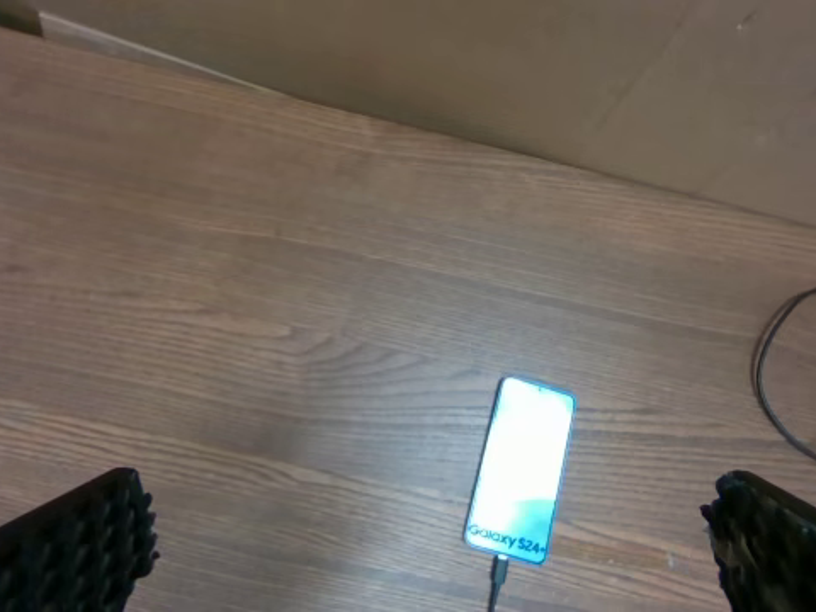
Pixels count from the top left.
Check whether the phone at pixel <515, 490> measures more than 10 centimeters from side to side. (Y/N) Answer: N
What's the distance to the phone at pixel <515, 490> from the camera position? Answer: The phone at pixel <515, 490> sits about 50.3 centimeters away.
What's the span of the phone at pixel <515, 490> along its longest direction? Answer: Around 15.6 centimeters long.
